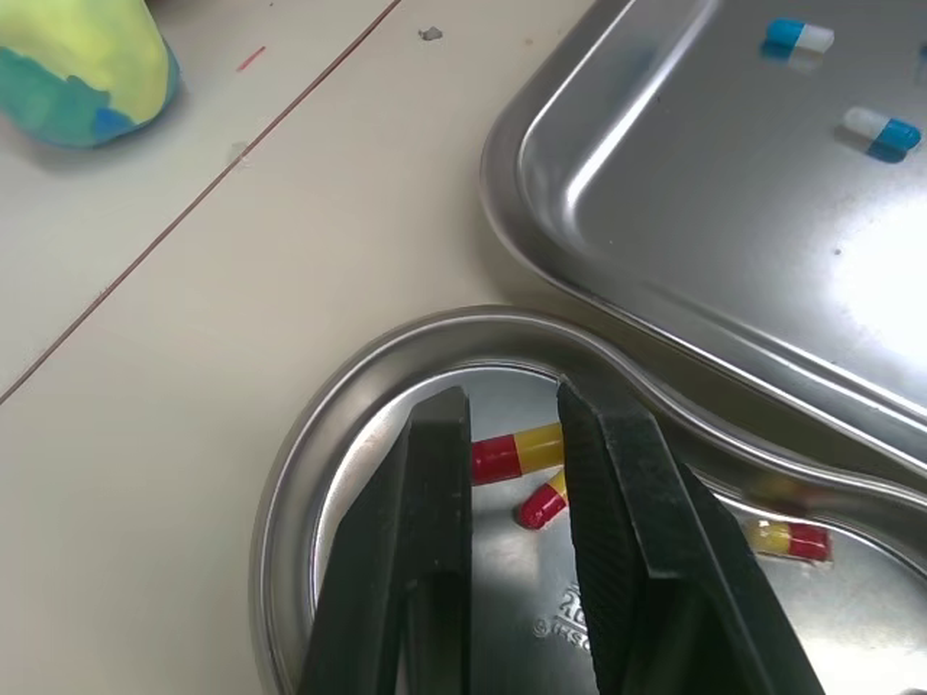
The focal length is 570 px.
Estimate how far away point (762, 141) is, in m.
0.186
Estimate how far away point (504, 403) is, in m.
0.151
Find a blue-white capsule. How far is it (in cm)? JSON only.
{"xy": [793, 35], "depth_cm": 20.0}
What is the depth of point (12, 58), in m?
0.176
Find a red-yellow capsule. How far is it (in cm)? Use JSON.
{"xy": [507, 456], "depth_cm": 12.1}
